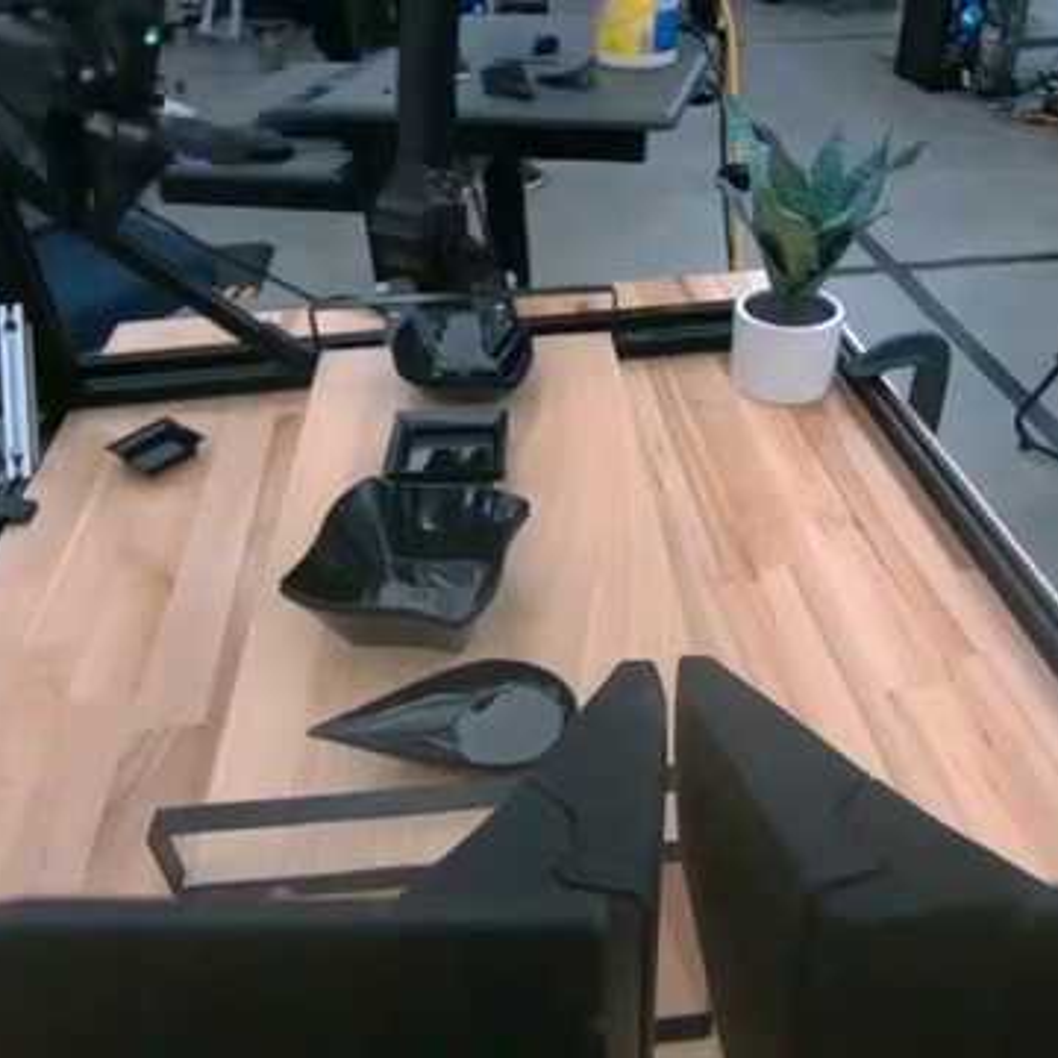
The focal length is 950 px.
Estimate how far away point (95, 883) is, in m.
0.494
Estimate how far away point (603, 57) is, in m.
1.260
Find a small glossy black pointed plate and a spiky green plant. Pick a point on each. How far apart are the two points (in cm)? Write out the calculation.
Small glossy black pointed plate: pixel (480, 718), depth ~ 35.8 cm
Spiky green plant: pixel (806, 207), depth ~ 74.6 cm
Gap across the image ~ 39.2 cm
Depth gap = 74.6 - 35.8 = 38.8 cm
Distance = sqrt(gap across the image**2 + depth gap**2) = sqrt(39.2**2 + 38.8**2) = 55.2 cm
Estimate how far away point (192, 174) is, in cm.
123.3
